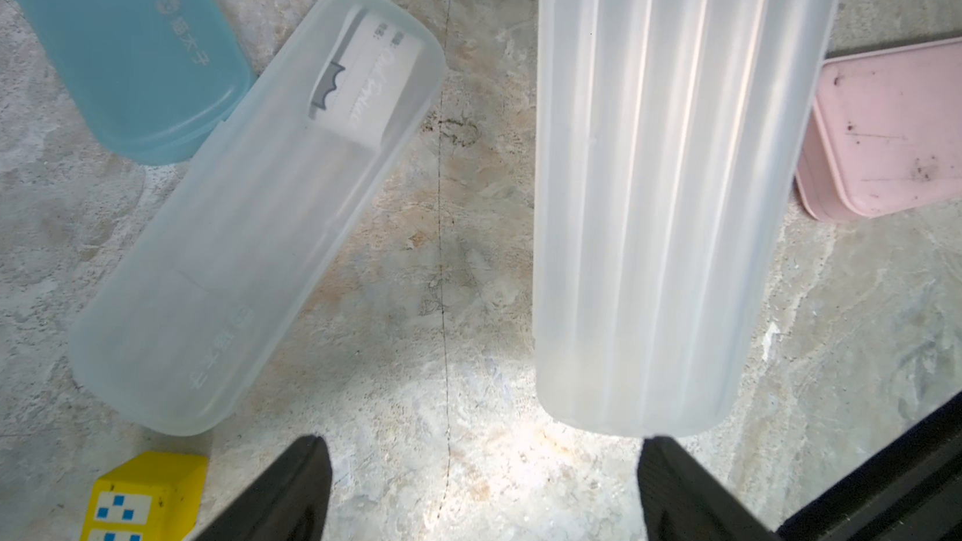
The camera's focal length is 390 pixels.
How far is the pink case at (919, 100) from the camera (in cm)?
22.2
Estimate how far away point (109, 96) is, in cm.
18.3
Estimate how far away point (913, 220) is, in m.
0.248
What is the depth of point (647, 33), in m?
0.103
